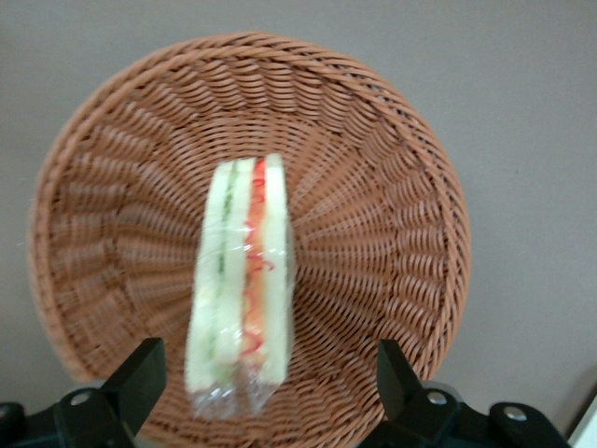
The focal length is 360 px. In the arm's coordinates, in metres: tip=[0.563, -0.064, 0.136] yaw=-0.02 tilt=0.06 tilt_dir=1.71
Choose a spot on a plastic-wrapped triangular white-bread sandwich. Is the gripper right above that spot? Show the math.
Plastic-wrapped triangular white-bread sandwich: at (241, 285)
Spot straight below the gripper: (276, 330)
Offset right in the picture: about -0.019 m
Offset up in the picture: about 0.020 m
Picture right, in the arm's axes = (cos(yaw), sin(yaw)) = (cos(-0.02), sin(-0.02)) = (1.000, -0.020)
Picture up, in the arm's axes = (-sin(yaw), cos(yaw)) = (0.020, 1.000)
Move = offset right * picture right + offset up * picture up = -0.019 * (1.000, -0.020) + 0.020 * (0.020, 1.000) = (-0.019, 0.020) m
Goal = tip + move = (0.563, -0.064) + (-0.019, 0.020) = (0.544, -0.044) m
Distance to move = sqrt((-0.019)^2 + 0.020^2) = 0.028 m
Lined up (within 0.02 m)? 0.028 >= 0.02, so no
